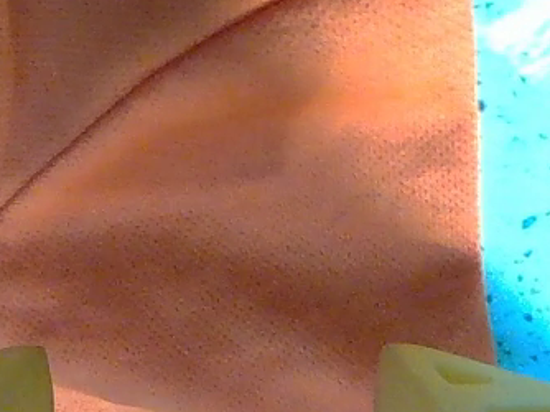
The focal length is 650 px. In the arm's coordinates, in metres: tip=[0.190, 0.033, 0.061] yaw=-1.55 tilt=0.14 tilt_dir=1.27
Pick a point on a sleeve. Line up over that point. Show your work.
Sleeve: pixel (251, 215)
Where the gripper would land: (241, 205)
Gap right in the image ≈ 0.002 m
Gap up in the image ≈ -0.003 m
Image right, in the arm's axes = (cos(yaw), sin(yaw)) = (cos(-1.55), sin(-1.55)) = (0.021, -1.000)
Image up, in the arm's axes = (-sin(yaw), cos(yaw)) = (1.000, 0.021)
Move = gap right × image right + gap up × image up = 0.002 × (0.021, -1.000) + (-0.003) × (1.000, 0.021) = (-0.003, -0.002) m
Target = tip + move = (0.190, 0.033) + (-0.003, -0.002) = (0.187, 0.031) m
Length of the move = √((-0.003)² + (-0.002)²) = 0.004 m
Lined up to begin with (within 0.02 m)? 0.004 < 0.02, so yes
